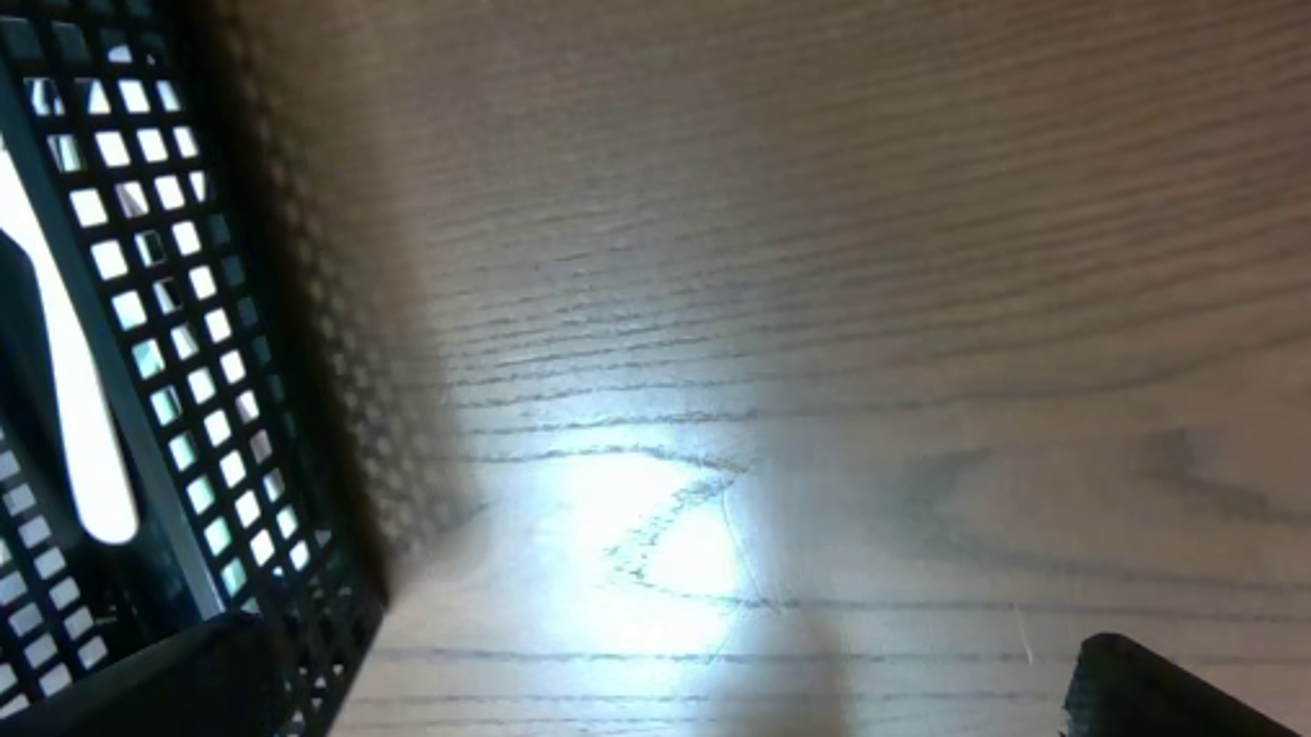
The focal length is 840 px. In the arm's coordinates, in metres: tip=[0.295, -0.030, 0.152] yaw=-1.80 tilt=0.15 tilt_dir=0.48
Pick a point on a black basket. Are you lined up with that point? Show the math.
Black basket: pixel (11, 14)
Where the gripper would land: (724, 327)
Offset right in the image ≈ -0.150 m
Offset up in the image ≈ 0.081 m
Image right, in the arm's axes = (cos(yaw), sin(yaw)) = (cos(-1.80), sin(-1.80)) = (-0.227, -0.974)
Image up, in the arm's axes = (-sin(yaw), cos(yaw)) = (0.974, -0.227)
Move = offset right × image right + offset up × image up = -0.150 × (-0.227, -0.974) + 0.081 × (0.974, -0.227) = (0.113, 0.128) m
Target = tip + move = (0.295, -0.030) + (0.113, 0.128) = (0.408, 0.098) m
Length of the move = √(0.113² + 0.128²) = 0.171 m
Lined up (within 0.02 m)? 0.171 ≥ 0.02, so no
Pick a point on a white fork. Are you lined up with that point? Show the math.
White fork: pixel (96, 474)
Where the gripper would land: (724, 327)
Offset right in the image ≈ -0.214 m
Offset up in the image ≈ -0.058 m
Image right, in the arm's axes = (cos(yaw), sin(yaw)) = (cos(-1.80), sin(-1.80)) = (-0.227, -0.974)
Image up, in the arm's axes = (-sin(yaw), cos(yaw)) = (0.974, -0.227)
Move = offset right × image right + offset up × image up = -0.214 × (-0.227, -0.974) + (-0.058) × (0.974, -0.227) = (-0.008, 0.222) m
Target = tip + move = (0.295, -0.030) + (-0.008, 0.222) = (0.287, 0.192) m
Length of the move = √((-0.008)² + 0.222²) = 0.222 m
Lined up (within 0.02 m)? 0.222 ≥ 0.02, so no
